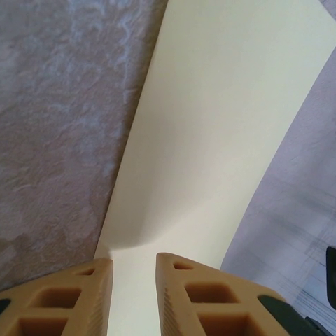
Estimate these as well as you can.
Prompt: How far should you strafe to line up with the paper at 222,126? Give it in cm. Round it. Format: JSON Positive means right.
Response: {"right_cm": 3}

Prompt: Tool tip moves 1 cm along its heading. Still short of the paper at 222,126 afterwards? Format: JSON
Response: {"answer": true}

